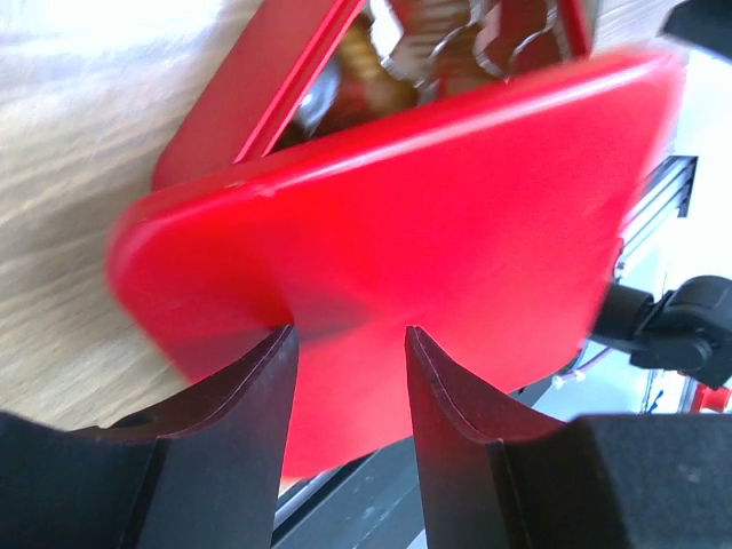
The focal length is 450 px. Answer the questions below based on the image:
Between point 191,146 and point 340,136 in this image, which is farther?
point 191,146

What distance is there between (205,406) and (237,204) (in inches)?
1.92

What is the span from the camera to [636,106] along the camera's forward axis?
136 millimetres

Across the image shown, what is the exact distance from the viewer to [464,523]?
0.07m

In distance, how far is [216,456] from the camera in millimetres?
68

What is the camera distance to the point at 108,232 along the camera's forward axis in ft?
0.50

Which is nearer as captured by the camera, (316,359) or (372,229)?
(372,229)

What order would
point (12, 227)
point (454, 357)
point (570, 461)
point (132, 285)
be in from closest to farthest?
point (570, 461) < point (132, 285) < point (12, 227) < point (454, 357)

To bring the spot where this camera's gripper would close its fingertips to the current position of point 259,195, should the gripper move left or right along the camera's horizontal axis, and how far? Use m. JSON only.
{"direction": "left", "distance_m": 0.020}

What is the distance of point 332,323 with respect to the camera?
0.485 feet

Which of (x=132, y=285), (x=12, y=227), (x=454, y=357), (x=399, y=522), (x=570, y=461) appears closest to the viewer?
(x=570, y=461)

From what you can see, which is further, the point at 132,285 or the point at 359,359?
the point at 359,359

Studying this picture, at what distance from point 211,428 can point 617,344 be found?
1.425ft

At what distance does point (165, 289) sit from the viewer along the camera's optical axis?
0.381 ft

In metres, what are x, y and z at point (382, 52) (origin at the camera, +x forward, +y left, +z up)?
(0.176, -0.005, 0.090)

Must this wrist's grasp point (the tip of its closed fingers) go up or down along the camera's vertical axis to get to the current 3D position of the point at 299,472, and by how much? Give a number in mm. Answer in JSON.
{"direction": "down", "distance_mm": 69}

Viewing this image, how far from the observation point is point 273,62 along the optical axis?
13.6 centimetres

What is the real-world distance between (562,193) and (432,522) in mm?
110

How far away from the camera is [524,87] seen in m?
0.12

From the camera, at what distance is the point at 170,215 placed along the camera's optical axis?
4.14 inches

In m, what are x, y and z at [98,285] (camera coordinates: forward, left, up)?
(0.155, 0.094, -0.002)

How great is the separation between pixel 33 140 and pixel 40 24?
1.26 inches

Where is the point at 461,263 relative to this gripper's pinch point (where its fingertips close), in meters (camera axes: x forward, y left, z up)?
(0.003, -0.038, 0.024)

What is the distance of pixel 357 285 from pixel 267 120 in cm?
5.5

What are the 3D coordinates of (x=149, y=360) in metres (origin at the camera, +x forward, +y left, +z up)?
(0.175, 0.087, -0.032)

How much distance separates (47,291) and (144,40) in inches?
3.45

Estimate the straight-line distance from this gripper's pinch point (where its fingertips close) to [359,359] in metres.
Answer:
0.02
